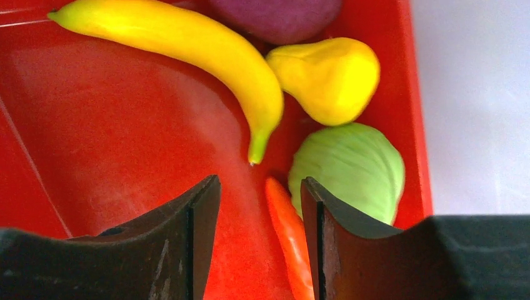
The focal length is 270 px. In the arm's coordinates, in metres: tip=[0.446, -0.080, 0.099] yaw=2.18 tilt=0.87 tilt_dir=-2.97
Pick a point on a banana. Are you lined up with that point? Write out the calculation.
Banana: at (157, 27)
Going straight down, the gripper lands at: (218, 161)
Gap right in the picture ≈ -0.046 m
Gap up in the picture ≈ 0.090 m
Picture right, in the arm's axes = (cos(yaw), sin(yaw)) = (cos(2.18), sin(2.18)) = (-0.572, 0.820)
Picture up, in the arm's axes = (-sin(yaw), cos(yaw)) = (-0.820, -0.572)
Move = gap right × picture right + gap up × picture up = -0.046 × (-0.572, 0.820) + 0.090 × (-0.820, -0.572) = (-0.047, -0.089) m
Goal = tip + move = (0.446, -0.080) + (-0.047, -0.089) = (0.399, -0.169) m
Length of the move = √((-0.047)² + (-0.089)²) = 0.101 m
Lined up (within 0.02 m)? 0.101 ≥ 0.02, so no
